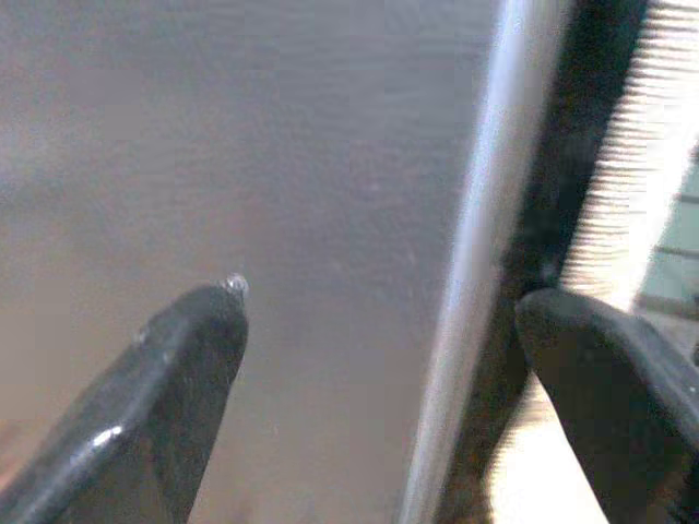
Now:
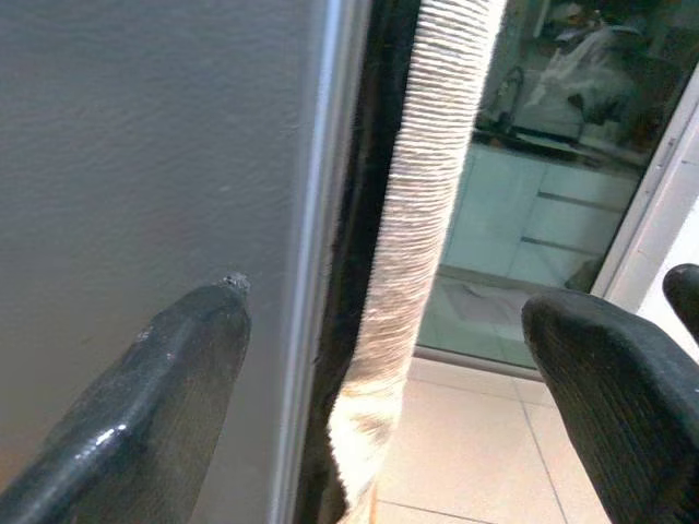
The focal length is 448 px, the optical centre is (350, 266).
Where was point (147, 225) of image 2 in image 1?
[310, 225]
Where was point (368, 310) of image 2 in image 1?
hidden
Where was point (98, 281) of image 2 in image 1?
[258, 282]
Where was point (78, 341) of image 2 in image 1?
hidden
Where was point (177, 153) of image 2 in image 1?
[346, 147]
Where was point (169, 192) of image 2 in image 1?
[335, 190]
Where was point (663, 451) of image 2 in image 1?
on the gripper
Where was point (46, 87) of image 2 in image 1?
[221, 88]
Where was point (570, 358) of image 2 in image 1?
on the gripper
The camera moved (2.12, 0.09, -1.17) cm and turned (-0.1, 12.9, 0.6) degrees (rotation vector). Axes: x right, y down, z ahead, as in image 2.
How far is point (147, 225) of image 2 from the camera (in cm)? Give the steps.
Match in image 1: (310, 225)
Lens distortion: small
Corrected for the turn = (310, 225) rotated by (0.1, -12.9, -0.6) degrees = (204, 223)
Disparity in x = 204 - 147 = 57 px
Pixels from centre = 204 - 350 = -146 px
Depth = (focal length * move right - pixels from centre * move ahead) / disparity = (448 * 2.12 - (-146) * (-1.17)) / 57 = (949.76 - 170.82) / 57 = 778.94 / 57 = 13.7 cm
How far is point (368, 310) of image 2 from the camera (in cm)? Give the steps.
Match in image 1: hidden, so can't triangulate
Depth ~ 14.9 cm
